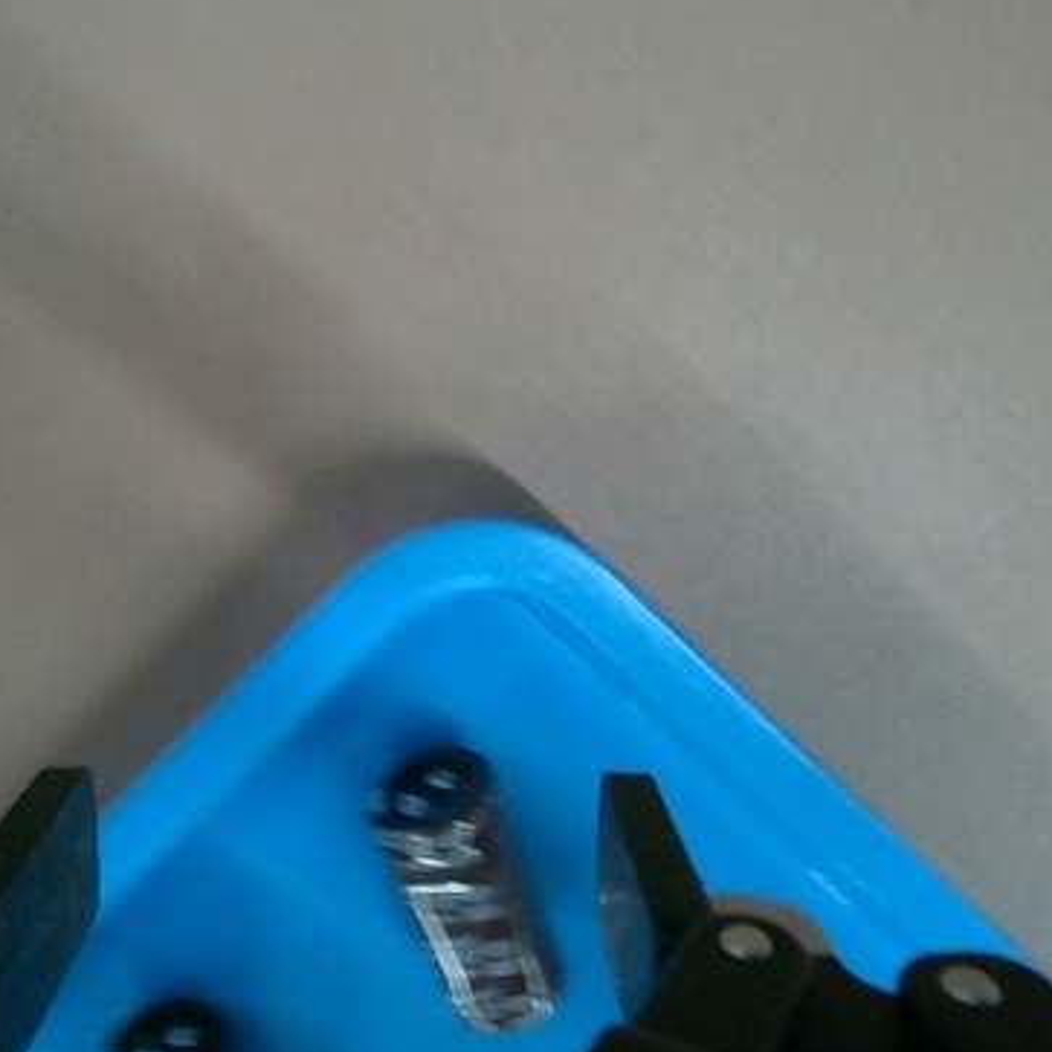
<question>narrower than 12 mm, the capacitor @ 441,824? (Y/N)</question>
<answer>N</answer>
<question>How much length does the capacitor @ 441,824 have in mm? Digits only.</question>
<answer>68</answer>
